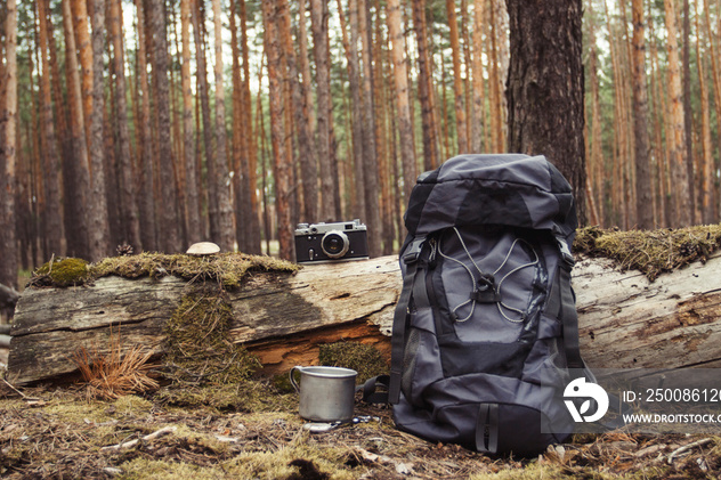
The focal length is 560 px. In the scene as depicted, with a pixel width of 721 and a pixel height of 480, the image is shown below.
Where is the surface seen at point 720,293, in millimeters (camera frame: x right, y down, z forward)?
(2061, 306, 3207)

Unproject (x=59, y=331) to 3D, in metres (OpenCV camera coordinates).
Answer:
(-1.77, 0.54, 3.30)

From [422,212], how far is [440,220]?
0.38ft

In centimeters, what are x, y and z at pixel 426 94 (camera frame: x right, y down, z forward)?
(162, -361, 1380)

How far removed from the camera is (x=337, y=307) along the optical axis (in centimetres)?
343

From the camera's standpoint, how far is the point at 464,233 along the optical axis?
295 cm

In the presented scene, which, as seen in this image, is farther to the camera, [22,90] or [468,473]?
[22,90]

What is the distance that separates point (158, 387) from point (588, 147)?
83.0 feet

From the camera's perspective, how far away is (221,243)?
35.6 feet

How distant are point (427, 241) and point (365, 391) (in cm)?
90

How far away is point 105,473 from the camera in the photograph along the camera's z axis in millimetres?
2137

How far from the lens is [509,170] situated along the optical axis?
9.53 ft

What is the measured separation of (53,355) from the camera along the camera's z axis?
3.26 metres

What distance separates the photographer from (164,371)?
10.9ft

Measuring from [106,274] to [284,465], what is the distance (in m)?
1.89

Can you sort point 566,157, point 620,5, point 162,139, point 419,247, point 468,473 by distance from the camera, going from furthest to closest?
point 620,5
point 162,139
point 566,157
point 419,247
point 468,473

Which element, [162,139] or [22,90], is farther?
[22,90]

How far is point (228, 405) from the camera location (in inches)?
122

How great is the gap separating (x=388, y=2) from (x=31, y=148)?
17.9 metres

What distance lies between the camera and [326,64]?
12.6 meters

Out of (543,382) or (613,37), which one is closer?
(543,382)

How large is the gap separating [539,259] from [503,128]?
37.0 ft

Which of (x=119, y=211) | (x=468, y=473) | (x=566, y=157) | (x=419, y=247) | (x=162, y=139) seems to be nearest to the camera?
(x=468, y=473)
